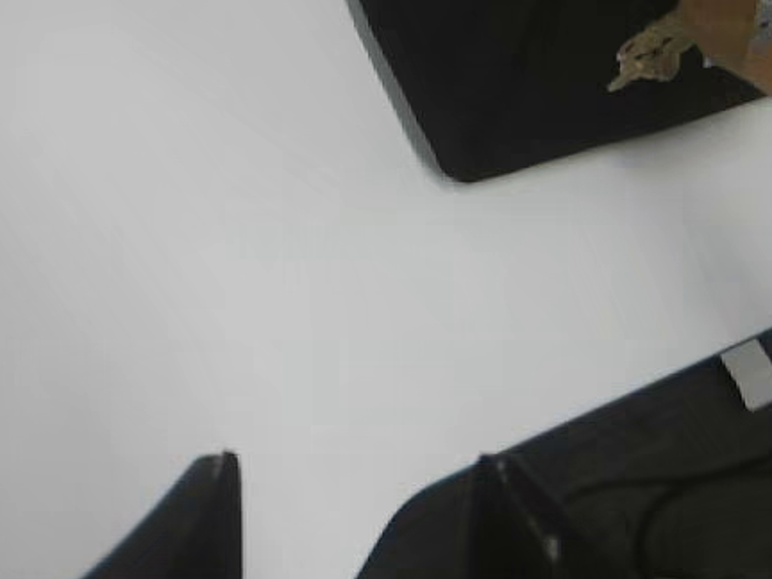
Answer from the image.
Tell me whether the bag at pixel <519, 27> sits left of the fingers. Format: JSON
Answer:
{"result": false}
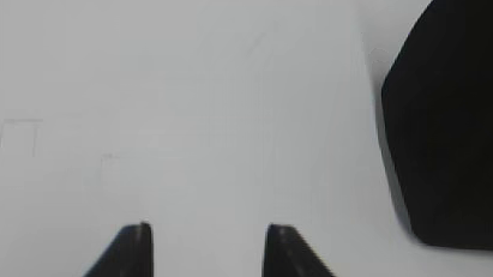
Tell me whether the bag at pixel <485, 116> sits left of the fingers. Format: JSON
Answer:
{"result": false}
